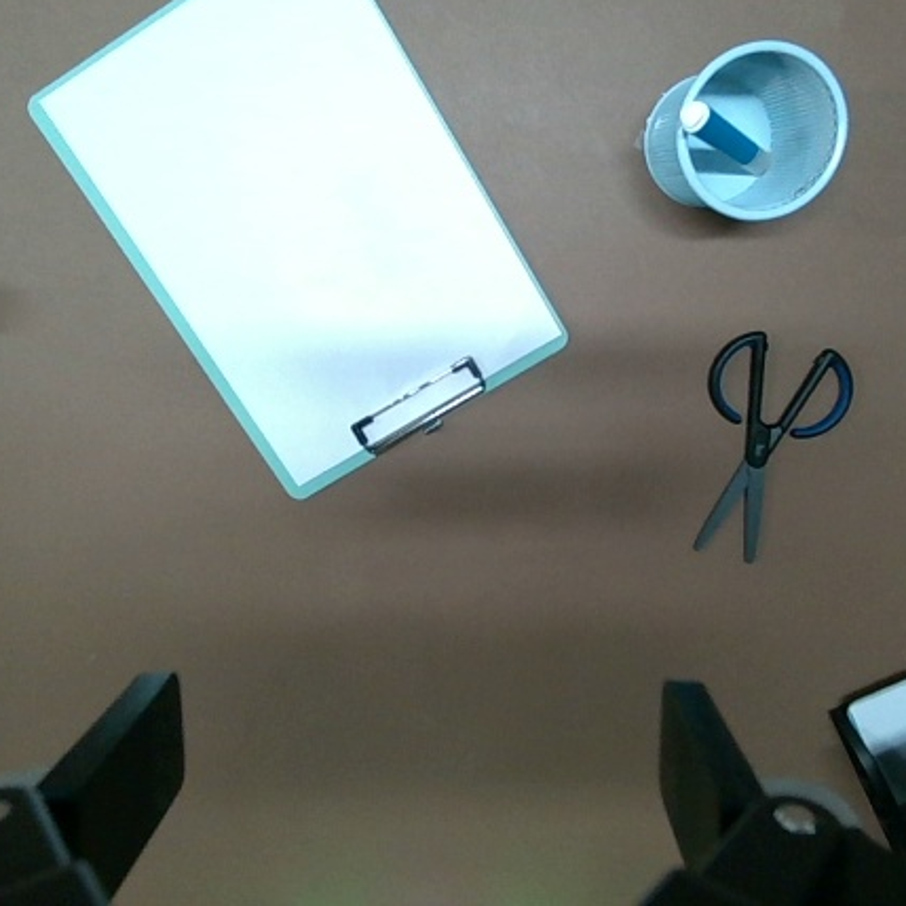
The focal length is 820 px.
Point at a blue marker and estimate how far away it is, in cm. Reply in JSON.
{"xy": [700, 119], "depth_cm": 41.3}
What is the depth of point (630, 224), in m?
0.531
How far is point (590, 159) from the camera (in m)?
0.521
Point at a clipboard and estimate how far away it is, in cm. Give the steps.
Location: (258, 144)
Edge pixels: (171, 4), (445, 415)
Size in the image = sqrt((445 - 171)^2 + (415 - 4)^2) = 494 px
True size: about 30.9 cm
Depth = focal length * true size / size in the image = 820 * 30.9 / 494 = 51.3 cm
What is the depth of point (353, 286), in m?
0.537
